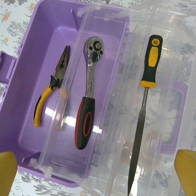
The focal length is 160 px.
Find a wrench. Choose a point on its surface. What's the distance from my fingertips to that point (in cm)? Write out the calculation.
Where the fingertips would meet: at (95, 158), depth ~ 9.3 cm
Wrench: at (87, 110), depth ~ 19.8 cm
Forward = object depth - fingertip depth = 19.8 - 9.3 = 10.5 cm
Right of the fingertips ~ -0.9 cm
Down from the fingertips ~ -2.1 cm
Distance = sqrt(forward**2 + right**2 + down**2) = sqrt(10.5**2 + (-0.9)**2 + (-2.1)**2) = 10.7 cm
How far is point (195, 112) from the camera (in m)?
0.273
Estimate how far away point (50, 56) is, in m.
0.315
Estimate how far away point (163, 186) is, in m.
0.259
